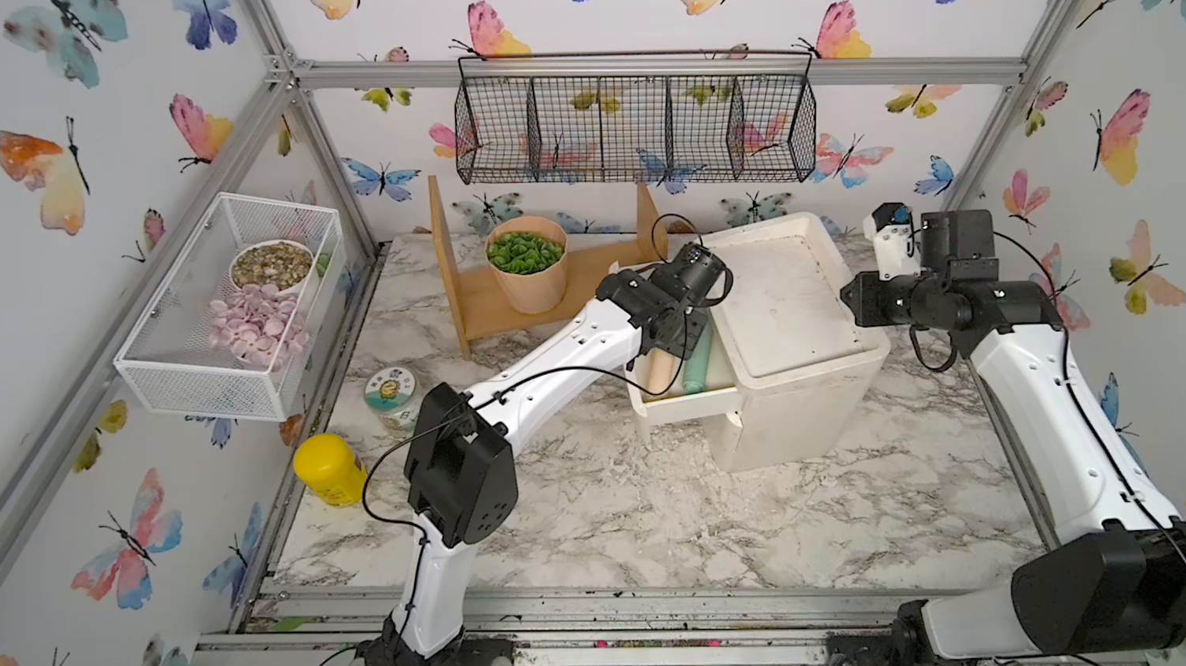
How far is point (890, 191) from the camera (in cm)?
116.6
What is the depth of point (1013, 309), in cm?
53.3
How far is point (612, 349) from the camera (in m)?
0.58
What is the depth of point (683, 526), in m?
0.87
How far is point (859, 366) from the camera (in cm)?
73.5
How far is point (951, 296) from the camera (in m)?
0.57
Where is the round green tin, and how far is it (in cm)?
(390, 388), 92.4 cm
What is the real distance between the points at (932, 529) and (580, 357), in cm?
65.1
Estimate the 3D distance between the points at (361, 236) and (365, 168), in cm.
15.2
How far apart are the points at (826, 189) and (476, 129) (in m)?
0.67
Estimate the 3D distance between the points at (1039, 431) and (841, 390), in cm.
29.0
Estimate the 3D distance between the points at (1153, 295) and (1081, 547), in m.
0.52
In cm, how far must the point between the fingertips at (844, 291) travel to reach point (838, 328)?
5.4
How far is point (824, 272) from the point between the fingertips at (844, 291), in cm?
5.7
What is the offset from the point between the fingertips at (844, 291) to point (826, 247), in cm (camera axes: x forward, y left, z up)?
4.3, 1.0, 6.4
